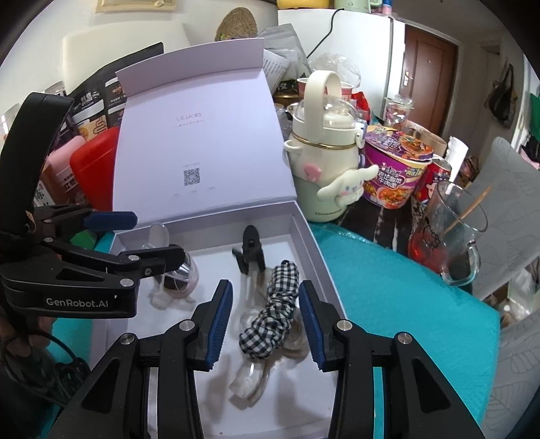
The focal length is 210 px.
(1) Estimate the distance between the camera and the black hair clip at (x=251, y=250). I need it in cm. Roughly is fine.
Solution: 20
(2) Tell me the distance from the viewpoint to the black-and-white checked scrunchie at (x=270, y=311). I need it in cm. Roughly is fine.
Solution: 14
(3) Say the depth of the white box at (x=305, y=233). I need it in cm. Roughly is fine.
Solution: 20
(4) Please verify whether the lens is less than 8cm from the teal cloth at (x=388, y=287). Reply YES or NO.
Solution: NO.
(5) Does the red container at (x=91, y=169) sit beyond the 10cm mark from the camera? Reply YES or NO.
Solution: YES.
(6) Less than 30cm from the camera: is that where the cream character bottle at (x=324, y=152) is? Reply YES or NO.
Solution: YES.
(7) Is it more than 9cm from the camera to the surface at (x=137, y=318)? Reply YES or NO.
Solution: YES.
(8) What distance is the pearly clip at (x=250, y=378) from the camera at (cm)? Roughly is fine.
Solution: 12
